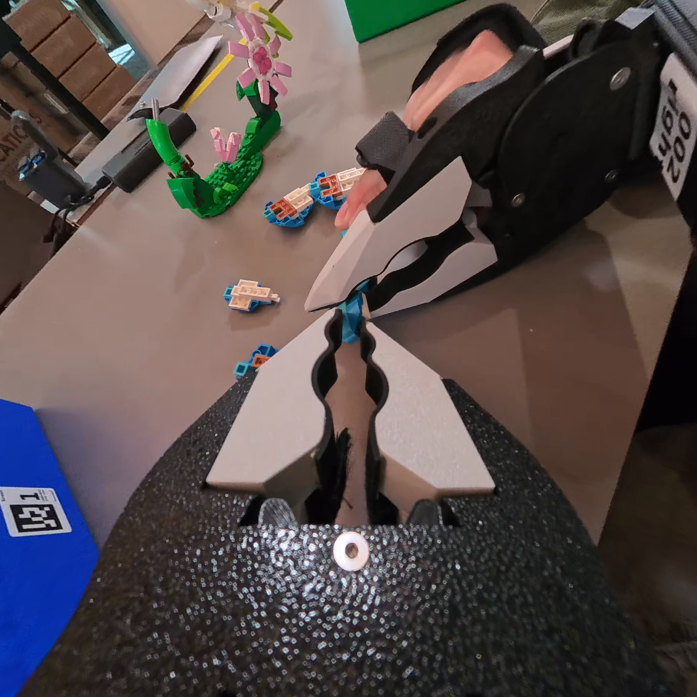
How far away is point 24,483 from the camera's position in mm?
186

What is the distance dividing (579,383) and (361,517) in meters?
0.122

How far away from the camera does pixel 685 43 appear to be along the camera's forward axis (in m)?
0.088

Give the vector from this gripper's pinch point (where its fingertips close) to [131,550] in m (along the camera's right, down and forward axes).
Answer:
(-0.039, 0.052, -0.099)

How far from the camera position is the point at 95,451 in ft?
0.713

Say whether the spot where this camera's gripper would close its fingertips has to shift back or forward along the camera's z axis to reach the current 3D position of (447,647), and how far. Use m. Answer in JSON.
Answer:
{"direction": "back", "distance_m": 0.112}

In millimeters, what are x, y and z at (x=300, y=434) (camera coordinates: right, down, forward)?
(-12, 22, 75)

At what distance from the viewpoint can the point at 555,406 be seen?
136mm

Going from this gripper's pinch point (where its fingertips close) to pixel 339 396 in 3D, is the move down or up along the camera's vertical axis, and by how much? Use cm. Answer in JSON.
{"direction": "down", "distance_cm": 4.4}

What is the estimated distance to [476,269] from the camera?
15.9cm

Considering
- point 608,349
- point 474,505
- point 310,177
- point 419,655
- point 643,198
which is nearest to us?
point 419,655

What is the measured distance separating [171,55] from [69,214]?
4.191m

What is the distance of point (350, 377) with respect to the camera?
0.577 ft

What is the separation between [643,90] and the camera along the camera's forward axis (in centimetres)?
10.3

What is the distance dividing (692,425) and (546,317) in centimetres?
16.5

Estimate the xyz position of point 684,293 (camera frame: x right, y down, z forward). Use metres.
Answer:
(0.158, -0.026, 0.138)

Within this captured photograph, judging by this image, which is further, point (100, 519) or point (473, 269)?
point (100, 519)

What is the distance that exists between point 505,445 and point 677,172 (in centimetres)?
11.3

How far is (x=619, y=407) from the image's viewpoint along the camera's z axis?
12.8 cm

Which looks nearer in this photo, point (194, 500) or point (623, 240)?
point (194, 500)

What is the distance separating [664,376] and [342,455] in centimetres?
23.1

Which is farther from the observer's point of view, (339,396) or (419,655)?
(339,396)

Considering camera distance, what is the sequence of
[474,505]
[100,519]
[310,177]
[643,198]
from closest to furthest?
[474,505]
[643,198]
[100,519]
[310,177]

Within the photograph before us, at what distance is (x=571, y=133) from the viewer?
11.0 centimetres

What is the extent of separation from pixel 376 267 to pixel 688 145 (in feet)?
0.353

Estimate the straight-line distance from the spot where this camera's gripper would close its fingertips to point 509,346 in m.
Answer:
0.086

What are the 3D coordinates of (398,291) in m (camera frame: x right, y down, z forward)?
(0.027, -0.031, 0.159)
